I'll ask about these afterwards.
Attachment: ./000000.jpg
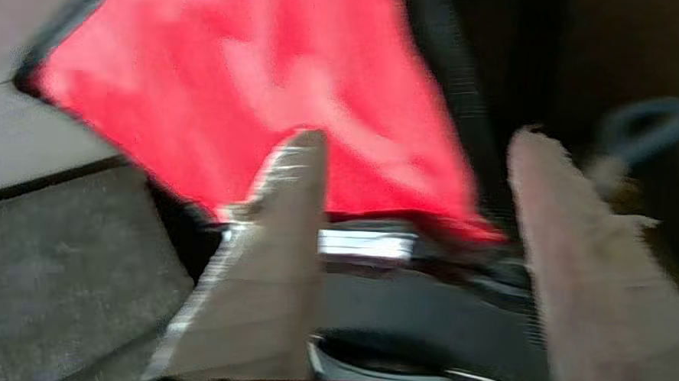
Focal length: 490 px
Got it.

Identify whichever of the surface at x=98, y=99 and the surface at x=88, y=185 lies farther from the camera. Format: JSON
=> {"value": "surface at x=88, y=185"}
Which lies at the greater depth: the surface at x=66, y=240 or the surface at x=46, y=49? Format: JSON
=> {"value": "surface at x=66, y=240"}
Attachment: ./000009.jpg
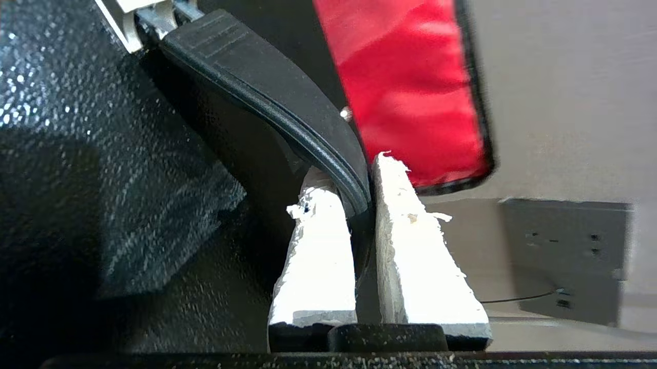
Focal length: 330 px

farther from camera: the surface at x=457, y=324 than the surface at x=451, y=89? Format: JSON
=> {"value": false}
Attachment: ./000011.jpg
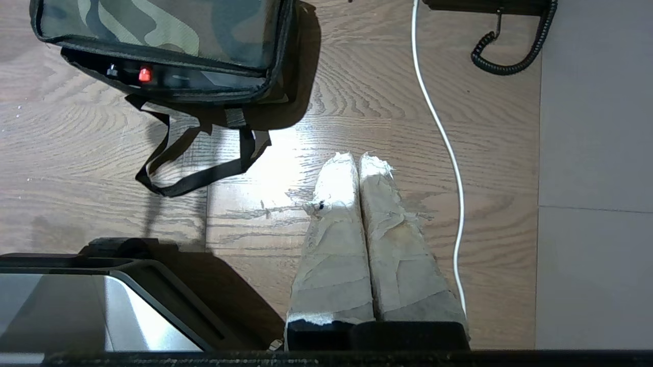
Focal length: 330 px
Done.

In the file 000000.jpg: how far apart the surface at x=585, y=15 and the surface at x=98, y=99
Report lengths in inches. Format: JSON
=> {"value_in": 12.6}
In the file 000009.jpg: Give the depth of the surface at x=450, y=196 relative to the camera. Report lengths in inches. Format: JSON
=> {"value_in": 13.2}
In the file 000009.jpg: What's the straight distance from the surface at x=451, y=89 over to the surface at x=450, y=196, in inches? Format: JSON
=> {"value_in": 4.6}
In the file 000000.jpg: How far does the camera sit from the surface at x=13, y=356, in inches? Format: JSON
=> {"value_in": 26.0}
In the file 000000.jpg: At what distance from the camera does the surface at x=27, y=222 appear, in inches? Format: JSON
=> {"value_in": 27.6}
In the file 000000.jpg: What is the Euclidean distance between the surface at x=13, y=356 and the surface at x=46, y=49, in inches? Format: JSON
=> {"value_in": 19.3}
